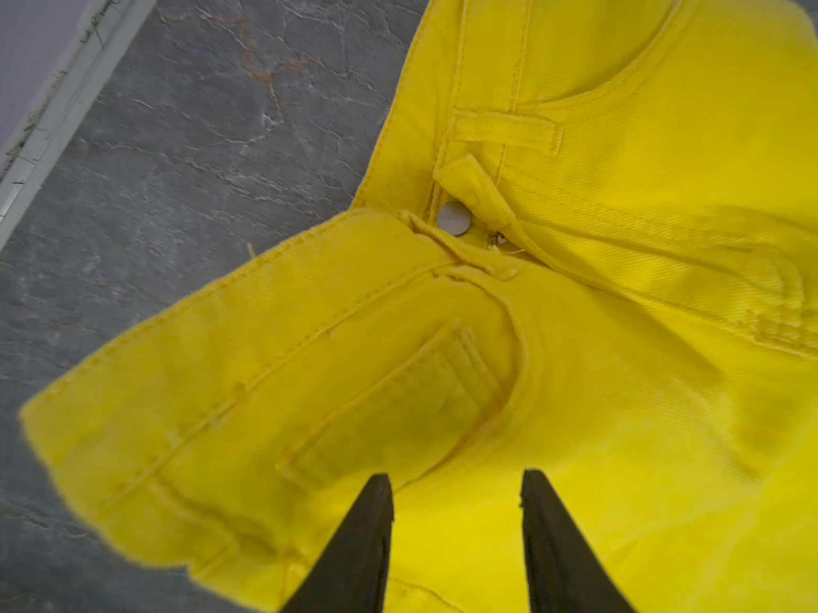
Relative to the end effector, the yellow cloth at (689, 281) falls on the right.
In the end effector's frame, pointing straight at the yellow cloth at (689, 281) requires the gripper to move up.
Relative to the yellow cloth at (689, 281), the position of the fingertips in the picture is lower.
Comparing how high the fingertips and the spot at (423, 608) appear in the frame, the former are higher.
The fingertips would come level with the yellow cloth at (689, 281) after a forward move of 2.6 inches.
